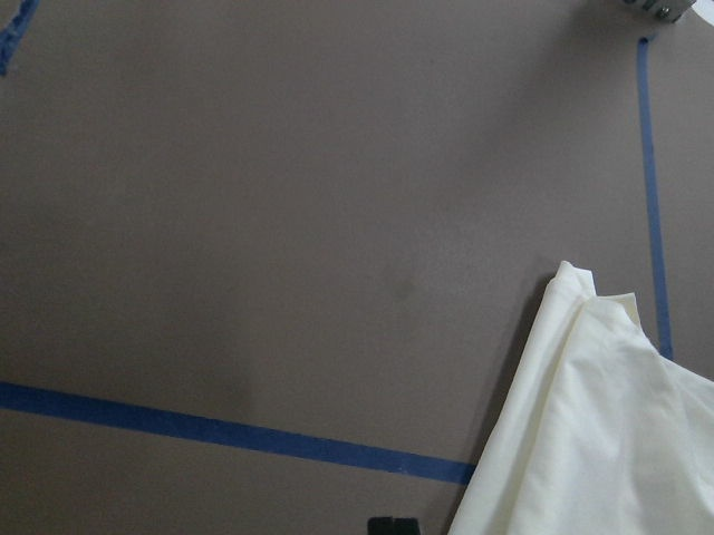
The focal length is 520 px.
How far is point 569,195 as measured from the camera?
0.336m

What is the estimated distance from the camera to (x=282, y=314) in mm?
253

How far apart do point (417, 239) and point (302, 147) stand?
82 millimetres

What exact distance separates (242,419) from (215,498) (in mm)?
34

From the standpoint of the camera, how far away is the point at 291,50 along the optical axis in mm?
308

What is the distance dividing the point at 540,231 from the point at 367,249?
115 mm

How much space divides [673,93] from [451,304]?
28.1 cm

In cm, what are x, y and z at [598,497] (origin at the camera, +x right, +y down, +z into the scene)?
(12.5, 11.8, 26.8)

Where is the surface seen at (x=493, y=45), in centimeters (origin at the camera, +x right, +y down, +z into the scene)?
(9.5, -15.7, 36.1)

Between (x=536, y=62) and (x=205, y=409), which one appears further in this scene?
(x=536, y=62)

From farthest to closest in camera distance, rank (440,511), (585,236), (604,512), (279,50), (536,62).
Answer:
(536,62) → (585,236) → (279,50) → (604,512) → (440,511)

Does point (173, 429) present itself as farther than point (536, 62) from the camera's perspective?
No

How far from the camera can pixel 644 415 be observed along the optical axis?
29.3cm

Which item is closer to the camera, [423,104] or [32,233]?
[32,233]

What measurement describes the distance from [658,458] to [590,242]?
131mm

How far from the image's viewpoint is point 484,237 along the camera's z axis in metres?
0.304

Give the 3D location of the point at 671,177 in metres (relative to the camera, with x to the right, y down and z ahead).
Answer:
(0.225, -0.067, 0.372)

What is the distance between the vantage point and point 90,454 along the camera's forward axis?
21.0 centimetres

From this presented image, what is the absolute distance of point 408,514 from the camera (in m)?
0.240

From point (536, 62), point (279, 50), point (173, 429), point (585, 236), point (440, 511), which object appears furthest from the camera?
point (536, 62)

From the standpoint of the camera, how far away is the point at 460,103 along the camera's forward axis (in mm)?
334

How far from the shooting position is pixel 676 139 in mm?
388

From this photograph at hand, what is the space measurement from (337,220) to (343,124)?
0.203 feet
